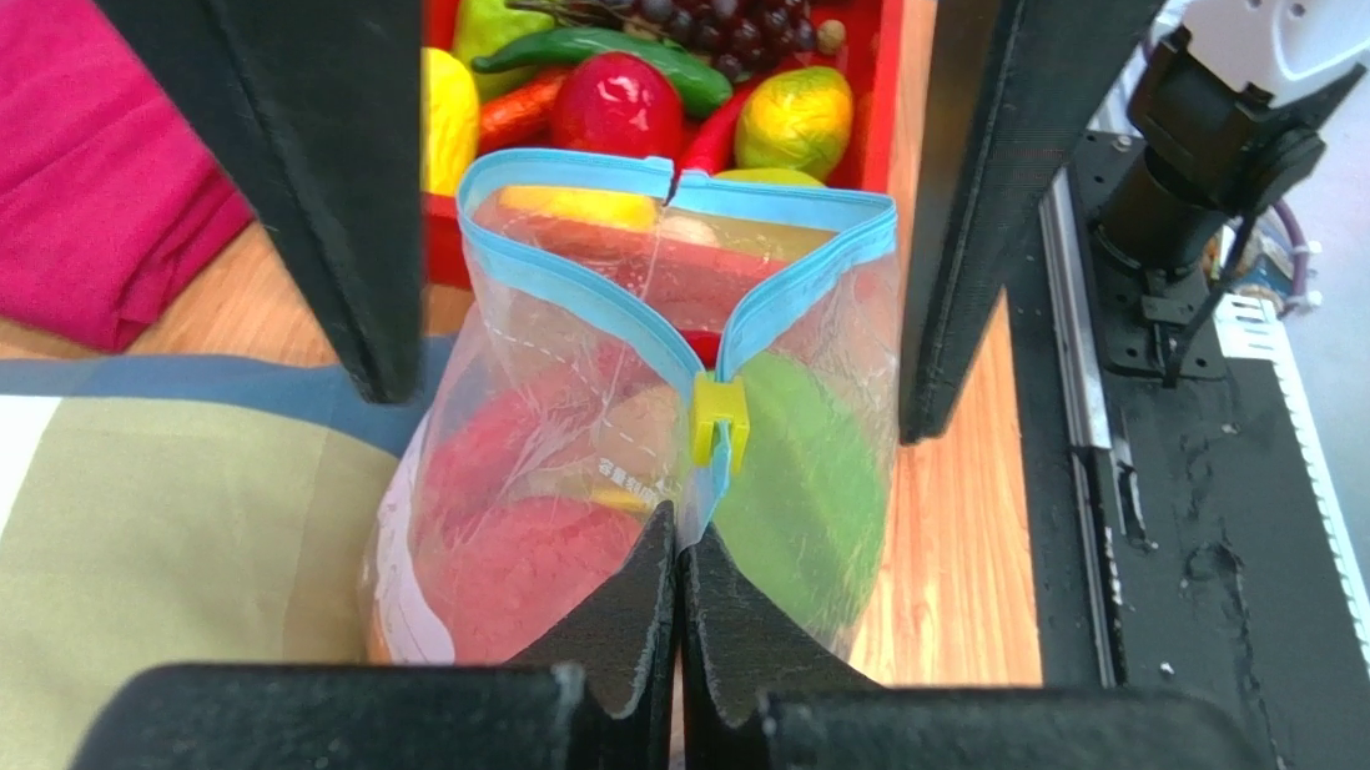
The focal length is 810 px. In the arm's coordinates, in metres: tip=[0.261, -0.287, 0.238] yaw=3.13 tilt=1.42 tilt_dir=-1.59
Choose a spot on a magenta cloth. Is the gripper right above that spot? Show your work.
Magenta cloth: pixel (60, 207)
Spot straight below the gripper: (669, 749)
Error right in the image ≈ -0.324 m
Error up in the image ≈ 0.252 m
Image right, in the arm's axes = (cos(yaw), sin(yaw)) = (cos(3.13), sin(3.13)) = (-1.000, 0.012)
Image up, in the arm's axes = (-sin(yaw), cos(yaw)) = (-0.012, -1.000)
Move = error right * image right + error up * image up = -0.324 * (-1.000, 0.012) + 0.252 * (-0.012, -1.000) = (0.321, -0.256) m
Target = tip + move = (0.261, -0.287) + (0.321, -0.256) = (0.582, -0.543) m
Distance to move = sqrt(0.321^2 + (-0.256)^2) = 0.411 m
Lined up (within 0.02 m)? 0.411 >= 0.02, so no
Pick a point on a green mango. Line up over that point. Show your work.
Green mango: pixel (493, 26)
Spot straight below the gripper: (669, 749)
Error right in the image ≈ -0.114 m
Error up in the image ≈ 0.395 m
Image right, in the arm's axes = (cos(yaw), sin(yaw)) = (cos(3.13), sin(3.13)) = (-1.000, 0.012)
Image up, in the arm's axes = (-sin(yaw), cos(yaw)) = (-0.012, -1.000)
Move = error right * image right + error up * image up = -0.114 * (-1.000, 0.012) + 0.395 * (-0.012, -1.000) = (0.109, -0.396) m
Target = tip + move = (0.261, -0.287) + (0.109, -0.396) = (0.370, -0.683) m
Distance to move = sqrt(0.109^2 + (-0.396)^2) = 0.411 m
Lined up before moving (within 0.02 m)? 0.411 >= 0.02, so no
